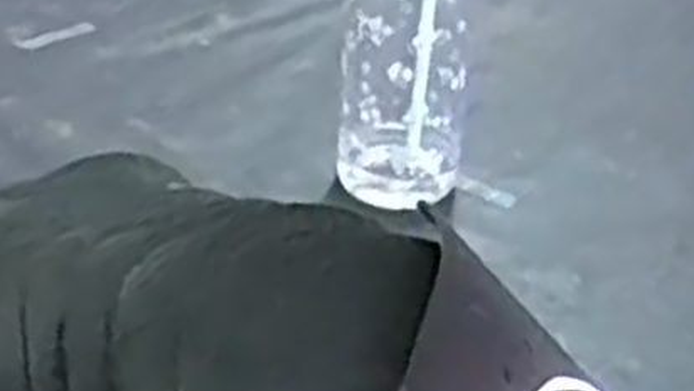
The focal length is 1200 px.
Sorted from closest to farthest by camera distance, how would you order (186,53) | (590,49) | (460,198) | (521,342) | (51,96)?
(521,342) < (460,198) < (51,96) < (186,53) < (590,49)

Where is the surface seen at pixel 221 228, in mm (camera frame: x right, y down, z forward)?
(-49, 13, 468)

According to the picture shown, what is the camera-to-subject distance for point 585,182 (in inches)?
31.03

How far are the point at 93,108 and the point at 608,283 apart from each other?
37.9 centimetres

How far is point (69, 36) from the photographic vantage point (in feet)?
3.042

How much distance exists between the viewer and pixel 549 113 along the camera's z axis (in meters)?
0.904

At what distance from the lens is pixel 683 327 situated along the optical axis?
64.5 centimetres

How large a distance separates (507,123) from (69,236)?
1.452ft

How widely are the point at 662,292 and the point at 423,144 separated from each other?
176 mm

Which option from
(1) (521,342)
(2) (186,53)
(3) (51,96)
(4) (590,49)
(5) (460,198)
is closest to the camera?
(1) (521,342)

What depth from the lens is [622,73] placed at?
3.278 feet

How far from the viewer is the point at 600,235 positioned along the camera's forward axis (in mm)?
729

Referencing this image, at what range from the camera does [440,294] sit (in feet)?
1.346

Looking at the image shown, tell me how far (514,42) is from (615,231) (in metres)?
0.311

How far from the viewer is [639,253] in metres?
0.711

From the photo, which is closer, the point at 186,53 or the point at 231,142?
the point at 231,142

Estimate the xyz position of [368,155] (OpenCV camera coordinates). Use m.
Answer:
(0.013, -0.025, 0.769)

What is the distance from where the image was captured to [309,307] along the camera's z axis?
419 mm

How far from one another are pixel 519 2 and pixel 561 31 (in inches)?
1.76

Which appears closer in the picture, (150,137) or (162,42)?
(150,137)

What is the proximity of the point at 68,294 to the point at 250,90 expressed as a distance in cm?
43.9

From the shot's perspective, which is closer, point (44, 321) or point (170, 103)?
point (44, 321)

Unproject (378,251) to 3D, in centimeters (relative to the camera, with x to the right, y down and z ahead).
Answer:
(1.1, 2.0, 42.2)
